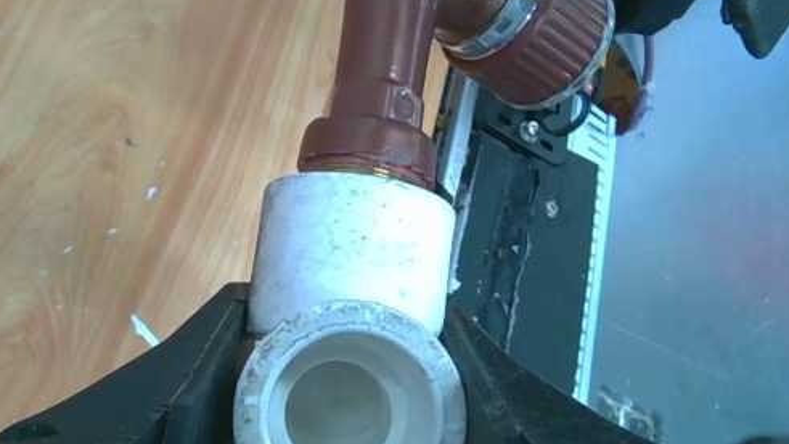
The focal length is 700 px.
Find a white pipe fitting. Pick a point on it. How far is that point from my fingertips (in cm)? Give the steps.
Where the fingertips would meet: pixel (343, 309), depth ≈ 14.9 cm
White pipe fitting: pixel (351, 407), depth ≈ 10.3 cm
Forward = object depth - fingertip depth = 10.3 - 14.9 = -4.6 cm
Right of the fingertips ≈ 0.1 cm
Down from the fingertips ≈ 0.9 cm
Total distance = √(forward² + right² + down²) = √((-4.6)² + 0.1² + 0.9²) = 4.7 cm
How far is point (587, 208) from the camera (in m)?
0.459
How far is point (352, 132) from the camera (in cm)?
12.7
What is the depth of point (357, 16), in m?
0.135
